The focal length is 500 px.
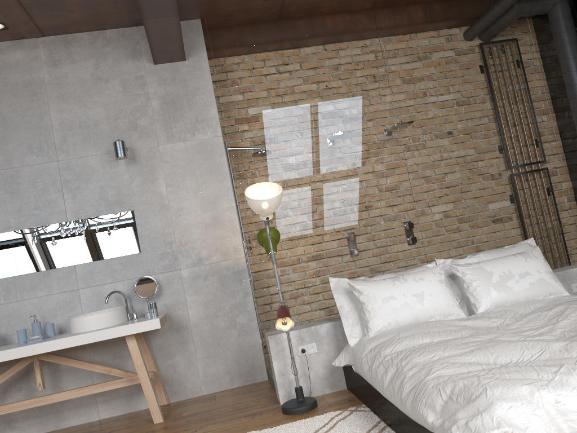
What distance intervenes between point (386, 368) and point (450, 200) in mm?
1892

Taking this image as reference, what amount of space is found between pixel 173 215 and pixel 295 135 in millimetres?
1322

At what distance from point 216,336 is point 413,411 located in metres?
2.46

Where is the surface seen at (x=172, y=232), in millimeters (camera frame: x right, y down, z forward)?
(-1027, 142, 4431)

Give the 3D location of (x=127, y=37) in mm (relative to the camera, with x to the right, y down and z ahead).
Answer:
(-1471, -1630, 4553)

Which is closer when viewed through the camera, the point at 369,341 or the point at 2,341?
the point at 369,341

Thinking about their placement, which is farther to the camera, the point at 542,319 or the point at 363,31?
the point at 363,31

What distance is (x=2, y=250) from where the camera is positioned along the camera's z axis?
420 cm

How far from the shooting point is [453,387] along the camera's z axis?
82.0 inches

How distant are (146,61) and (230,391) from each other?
119 inches

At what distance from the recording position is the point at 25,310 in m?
4.19

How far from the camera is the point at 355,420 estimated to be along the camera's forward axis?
9.72 feet

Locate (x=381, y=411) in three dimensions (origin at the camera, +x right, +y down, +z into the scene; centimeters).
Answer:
(54, 113, 289)

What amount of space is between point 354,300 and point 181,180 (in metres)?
1.93

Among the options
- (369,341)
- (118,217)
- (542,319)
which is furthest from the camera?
(118,217)

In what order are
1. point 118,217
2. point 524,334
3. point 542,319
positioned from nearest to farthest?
point 524,334 < point 542,319 < point 118,217

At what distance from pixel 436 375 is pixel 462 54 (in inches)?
120

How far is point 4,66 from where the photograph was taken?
4370 millimetres

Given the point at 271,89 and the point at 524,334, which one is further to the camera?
the point at 271,89

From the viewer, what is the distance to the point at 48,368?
4.17 metres

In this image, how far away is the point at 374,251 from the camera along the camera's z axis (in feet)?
13.2

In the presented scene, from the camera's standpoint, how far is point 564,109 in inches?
214

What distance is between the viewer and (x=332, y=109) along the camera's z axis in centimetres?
410
